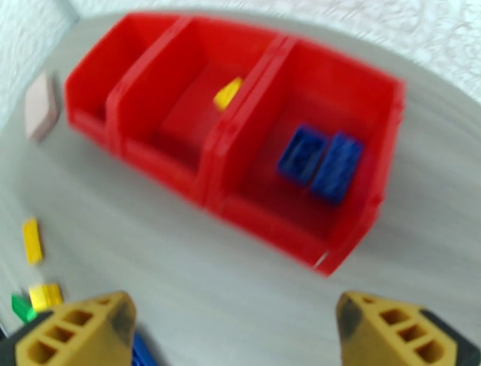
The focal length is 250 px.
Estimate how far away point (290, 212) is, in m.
0.231
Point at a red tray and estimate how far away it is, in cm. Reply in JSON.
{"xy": [140, 92], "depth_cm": 22.6}
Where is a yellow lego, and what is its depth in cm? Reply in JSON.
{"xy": [45, 296], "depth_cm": 21.0}
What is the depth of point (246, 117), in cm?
17.9
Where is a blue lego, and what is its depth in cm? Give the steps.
Position in the image: (297, 163)
Edge pixels: (287, 146), (318, 162)
Apparent span = sqrt((318 - 287)^2 + (162 - 146)^2) = 35 px
Real span ≈ 3.3 cm
Distance from the camera = focal length * real span / apparent span = 250 * 3.3 / 35 = 23.6 cm
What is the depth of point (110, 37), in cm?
26.0
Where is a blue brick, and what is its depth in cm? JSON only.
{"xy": [140, 355], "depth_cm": 18.8}
